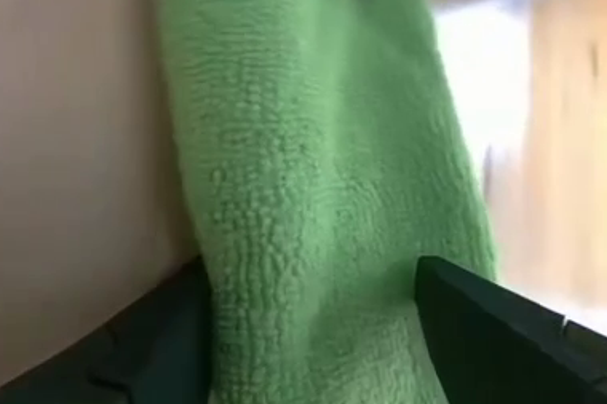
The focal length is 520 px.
Can you tell me the distance from the gripper's fingers to the green cloth located at 333,192 (cm)?
1.9
